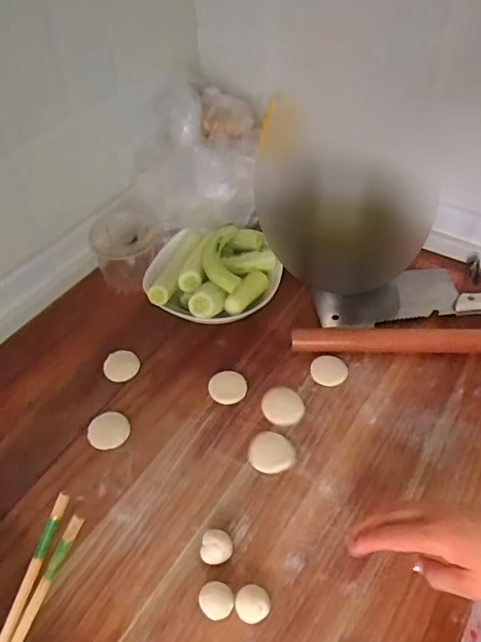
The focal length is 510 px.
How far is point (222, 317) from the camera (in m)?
0.628
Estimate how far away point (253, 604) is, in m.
0.431
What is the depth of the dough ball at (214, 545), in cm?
47.0
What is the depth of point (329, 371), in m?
0.608
